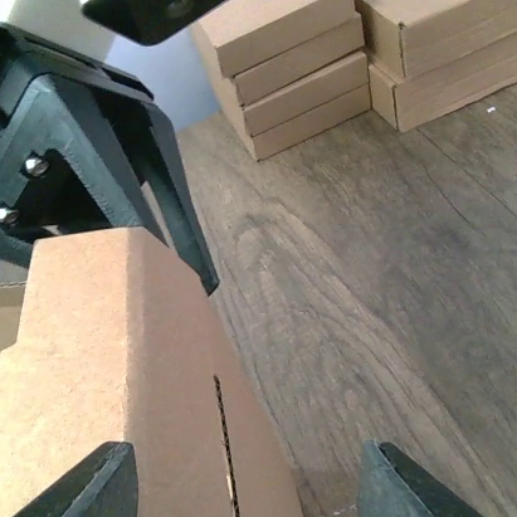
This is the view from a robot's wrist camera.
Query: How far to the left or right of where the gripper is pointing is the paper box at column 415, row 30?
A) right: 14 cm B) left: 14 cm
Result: A
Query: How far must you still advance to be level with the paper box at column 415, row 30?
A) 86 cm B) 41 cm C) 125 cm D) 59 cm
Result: B
